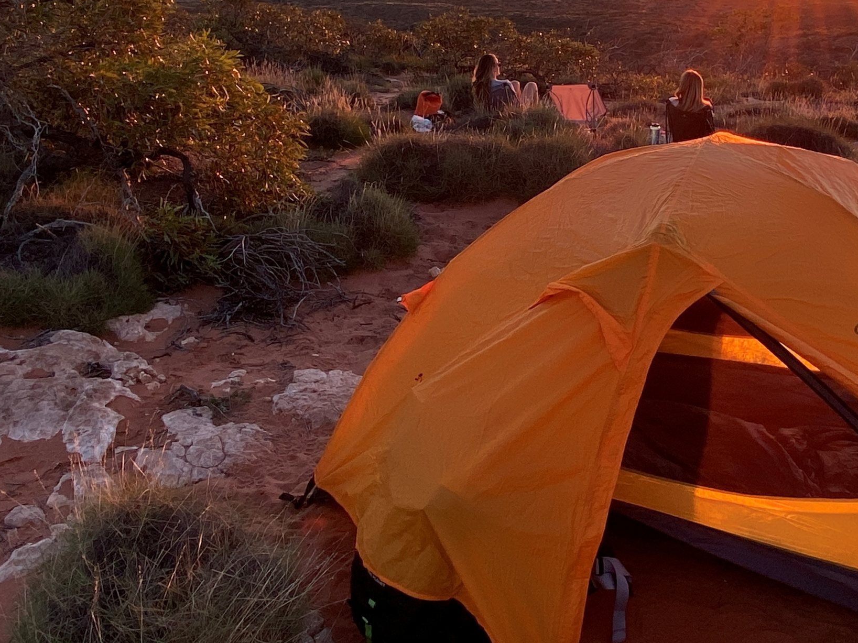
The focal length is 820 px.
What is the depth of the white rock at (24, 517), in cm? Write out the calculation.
Edges: (3, 521), (45, 515)
Real size: about 20.0 cm
Size in the image = sqrt((45 - 3)^2 + (521 - 515)^2) = 42 px
Depth = focal length * real size / size in the image = 820 * 20.0 / 42 = 390.5 cm
